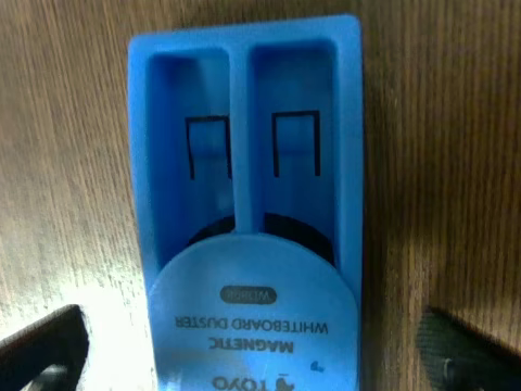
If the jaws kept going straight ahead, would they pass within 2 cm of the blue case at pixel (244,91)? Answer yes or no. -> no
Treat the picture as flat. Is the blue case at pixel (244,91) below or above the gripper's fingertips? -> Above.
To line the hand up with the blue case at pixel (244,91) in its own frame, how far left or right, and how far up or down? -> Left: 0.2 cm, up: 6.0 cm.
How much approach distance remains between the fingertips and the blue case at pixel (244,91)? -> Approx. 0.7 cm.
